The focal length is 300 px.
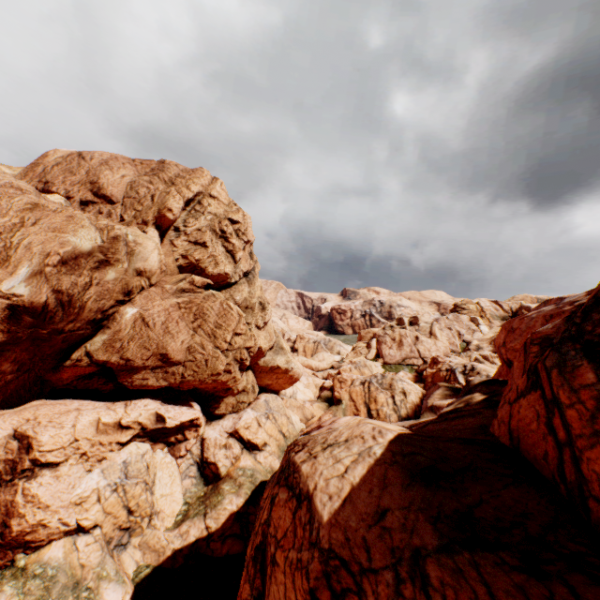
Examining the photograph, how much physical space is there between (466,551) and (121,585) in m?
22.4

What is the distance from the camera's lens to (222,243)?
3138cm

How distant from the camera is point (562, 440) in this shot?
8844mm

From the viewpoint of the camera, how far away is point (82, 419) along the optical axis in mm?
20578

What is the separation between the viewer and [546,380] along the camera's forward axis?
30.6ft

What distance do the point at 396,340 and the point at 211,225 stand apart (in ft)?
125

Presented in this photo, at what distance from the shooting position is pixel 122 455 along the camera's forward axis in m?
22.2

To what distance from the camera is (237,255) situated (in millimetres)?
31969

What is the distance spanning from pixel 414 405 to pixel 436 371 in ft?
24.9

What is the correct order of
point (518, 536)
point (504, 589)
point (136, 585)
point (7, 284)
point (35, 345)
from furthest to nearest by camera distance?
point (136, 585) > point (35, 345) > point (7, 284) > point (518, 536) > point (504, 589)

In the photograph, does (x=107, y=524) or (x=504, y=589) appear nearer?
(x=504, y=589)

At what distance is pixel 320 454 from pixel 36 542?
18.7 metres

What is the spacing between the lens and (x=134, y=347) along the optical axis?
22.7 metres

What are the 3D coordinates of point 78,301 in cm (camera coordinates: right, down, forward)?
(-1398, 9, 1892)

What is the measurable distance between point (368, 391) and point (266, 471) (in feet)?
55.8

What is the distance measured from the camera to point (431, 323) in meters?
56.3

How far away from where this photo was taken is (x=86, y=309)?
1983 centimetres

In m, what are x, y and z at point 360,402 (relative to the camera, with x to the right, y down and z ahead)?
(7.87, 13.36, 39.03)

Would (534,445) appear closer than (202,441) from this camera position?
Yes

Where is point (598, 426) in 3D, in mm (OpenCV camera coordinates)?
(7177, 3031, 7211)

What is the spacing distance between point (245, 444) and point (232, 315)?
43.5ft

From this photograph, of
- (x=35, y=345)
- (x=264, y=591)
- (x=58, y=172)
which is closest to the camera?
(x=264, y=591)

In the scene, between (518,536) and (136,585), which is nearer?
(518,536)
